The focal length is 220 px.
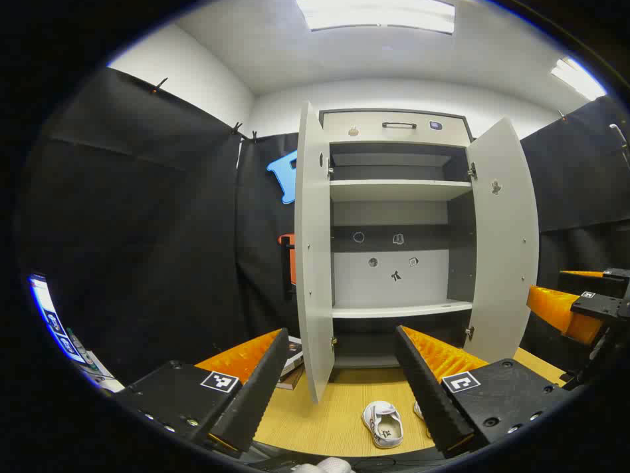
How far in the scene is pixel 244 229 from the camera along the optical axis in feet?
3.592

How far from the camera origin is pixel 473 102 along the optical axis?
3.895ft

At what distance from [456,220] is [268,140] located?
111.6 cm

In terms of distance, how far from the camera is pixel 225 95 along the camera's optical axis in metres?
1.255

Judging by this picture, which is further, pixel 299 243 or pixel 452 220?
pixel 452 220

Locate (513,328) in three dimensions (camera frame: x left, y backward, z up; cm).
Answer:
(-41.7, -26.2, -23.3)

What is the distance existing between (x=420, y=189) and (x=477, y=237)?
0.832ft

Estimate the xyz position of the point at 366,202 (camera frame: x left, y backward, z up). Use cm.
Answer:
(-20.3, -81.5, 15.4)

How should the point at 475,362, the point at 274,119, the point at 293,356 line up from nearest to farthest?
the point at 475,362 < the point at 293,356 < the point at 274,119

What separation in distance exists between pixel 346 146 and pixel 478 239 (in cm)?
52.7

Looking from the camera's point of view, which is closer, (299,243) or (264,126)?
(299,243)

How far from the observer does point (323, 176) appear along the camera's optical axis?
0.513 m

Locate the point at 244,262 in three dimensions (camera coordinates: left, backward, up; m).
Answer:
(0.376, -1.079, -0.154)

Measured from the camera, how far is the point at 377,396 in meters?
0.449

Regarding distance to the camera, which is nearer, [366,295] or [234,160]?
[366,295]

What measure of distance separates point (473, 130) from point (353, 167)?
4.645 feet

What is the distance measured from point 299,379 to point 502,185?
928mm

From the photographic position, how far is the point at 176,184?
76.6cm

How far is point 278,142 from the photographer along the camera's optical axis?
1.136 meters

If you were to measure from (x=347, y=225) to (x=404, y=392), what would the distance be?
72.1 centimetres

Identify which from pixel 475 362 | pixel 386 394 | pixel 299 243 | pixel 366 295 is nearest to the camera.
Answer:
pixel 475 362

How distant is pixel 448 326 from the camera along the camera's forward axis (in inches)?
24.68

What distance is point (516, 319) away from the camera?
262mm
